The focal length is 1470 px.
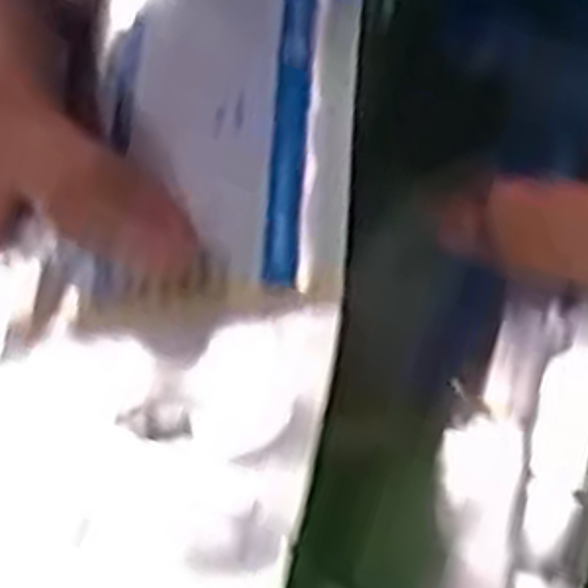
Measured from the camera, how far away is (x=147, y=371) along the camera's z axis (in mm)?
330

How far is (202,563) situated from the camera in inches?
11.58

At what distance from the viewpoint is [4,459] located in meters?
0.329

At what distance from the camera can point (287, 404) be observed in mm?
313

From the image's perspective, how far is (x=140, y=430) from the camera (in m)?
0.323

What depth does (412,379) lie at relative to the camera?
1.106 ft

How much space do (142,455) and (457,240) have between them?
88mm

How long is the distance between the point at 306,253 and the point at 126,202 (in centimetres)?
4.3

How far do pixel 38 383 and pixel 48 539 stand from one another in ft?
0.141

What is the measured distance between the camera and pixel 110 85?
37.2 centimetres

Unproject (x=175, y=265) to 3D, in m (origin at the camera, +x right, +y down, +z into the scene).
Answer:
(-0.027, -0.006, 0.337)

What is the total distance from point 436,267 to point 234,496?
0.259ft

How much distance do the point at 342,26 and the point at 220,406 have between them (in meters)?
0.096

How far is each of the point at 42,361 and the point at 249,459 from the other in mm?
63

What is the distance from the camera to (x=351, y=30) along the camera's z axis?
13.61 inches

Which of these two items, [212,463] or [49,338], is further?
[49,338]

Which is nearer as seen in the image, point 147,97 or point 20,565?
point 20,565

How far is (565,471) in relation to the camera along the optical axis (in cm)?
30.7

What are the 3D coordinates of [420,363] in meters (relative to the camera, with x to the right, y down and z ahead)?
(0.028, 0.015, 0.339)

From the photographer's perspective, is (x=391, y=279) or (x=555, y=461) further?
(x=391, y=279)

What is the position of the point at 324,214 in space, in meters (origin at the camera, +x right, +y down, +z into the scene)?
(0.007, -0.018, 0.331)
